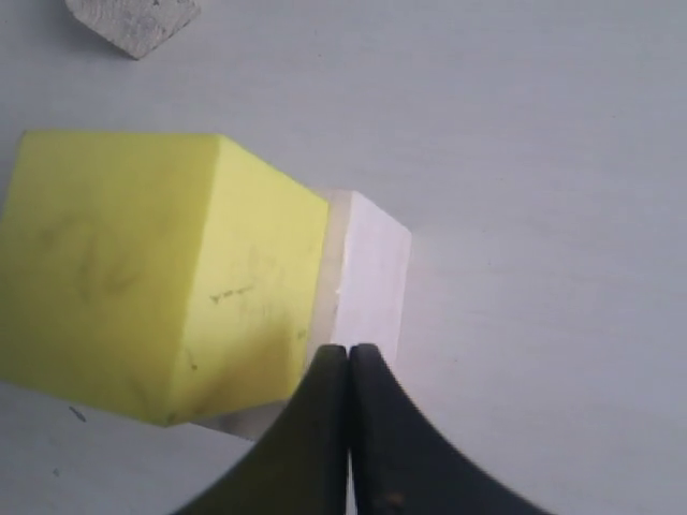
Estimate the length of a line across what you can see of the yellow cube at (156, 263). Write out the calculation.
Actual size ≈ 6.1 cm
Endpoints: (132, 416), (177, 136)
Size in pixels = √((177 - 132)² + (416 - 136)²) = 284 px
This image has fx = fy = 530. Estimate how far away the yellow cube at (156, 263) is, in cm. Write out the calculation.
Depth = focal length · actual size / size in pixels = 530 · 6.1 / 284 = 11.4 cm
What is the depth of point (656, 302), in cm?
20.0
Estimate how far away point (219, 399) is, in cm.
12.6
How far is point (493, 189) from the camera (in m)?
0.229
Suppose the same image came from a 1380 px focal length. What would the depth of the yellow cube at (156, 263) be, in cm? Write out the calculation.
Depth = focal length · actual size / size in pixels = 1380 · 6.1 / 284 = 29.6 cm
